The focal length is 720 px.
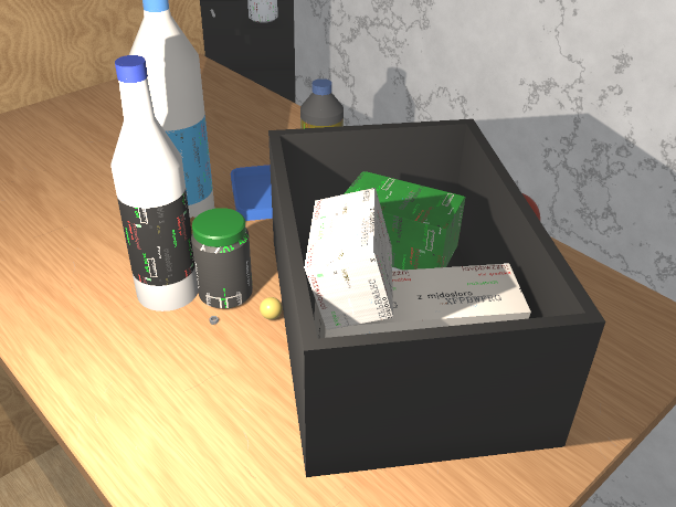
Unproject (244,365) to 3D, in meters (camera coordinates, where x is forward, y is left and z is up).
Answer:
(0.802, 0.104, -0.124)

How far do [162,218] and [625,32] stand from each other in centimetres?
75.5

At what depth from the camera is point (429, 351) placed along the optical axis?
60.8cm

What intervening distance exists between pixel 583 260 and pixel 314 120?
435 millimetres

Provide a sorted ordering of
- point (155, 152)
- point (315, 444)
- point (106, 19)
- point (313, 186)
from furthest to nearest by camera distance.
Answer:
point (106, 19)
point (313, 186)
point (155, 152)
point (315, 444)

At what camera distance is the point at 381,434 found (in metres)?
0.666

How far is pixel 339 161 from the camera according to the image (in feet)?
2.983

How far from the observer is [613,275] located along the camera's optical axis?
3.083 ft

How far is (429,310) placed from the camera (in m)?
0.700

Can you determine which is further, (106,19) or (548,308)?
(106,19)

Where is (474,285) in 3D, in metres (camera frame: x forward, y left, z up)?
(0.729, -0.138, -0.032)

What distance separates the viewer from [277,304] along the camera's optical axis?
0.849m

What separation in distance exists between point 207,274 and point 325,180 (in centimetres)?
19.9

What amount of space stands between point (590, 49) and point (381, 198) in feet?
1.811

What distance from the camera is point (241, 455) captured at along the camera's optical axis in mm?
706

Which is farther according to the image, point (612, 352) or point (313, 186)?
point (313, 186)

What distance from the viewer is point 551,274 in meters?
0.689

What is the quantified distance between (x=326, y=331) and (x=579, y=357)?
230 millimetres

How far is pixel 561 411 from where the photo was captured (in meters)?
0.686

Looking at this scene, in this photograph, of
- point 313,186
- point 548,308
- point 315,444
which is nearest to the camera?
point 315,444

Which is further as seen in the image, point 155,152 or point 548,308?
point 155,152

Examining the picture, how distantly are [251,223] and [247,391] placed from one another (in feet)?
1.025

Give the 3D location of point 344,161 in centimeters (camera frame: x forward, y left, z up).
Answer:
(91.0, -0.8, 11.6)
